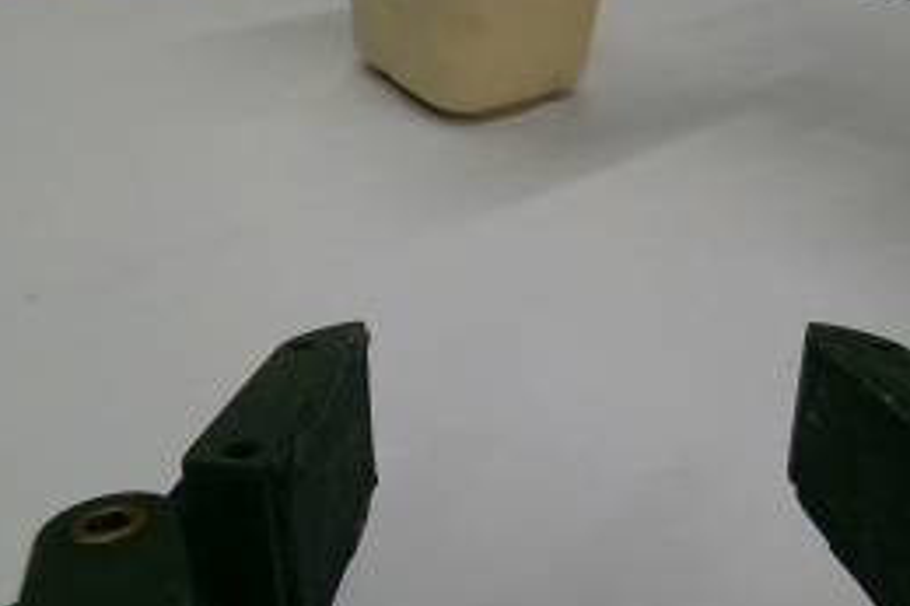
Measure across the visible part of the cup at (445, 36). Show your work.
Physical size ≈ 9.6 cm
Edge pixels: (355, 36), (589, 36)
Size in the image = 589 - 355 = 234 px
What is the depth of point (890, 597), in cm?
8.5
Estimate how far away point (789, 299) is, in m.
0.249
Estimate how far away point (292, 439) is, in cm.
7.6
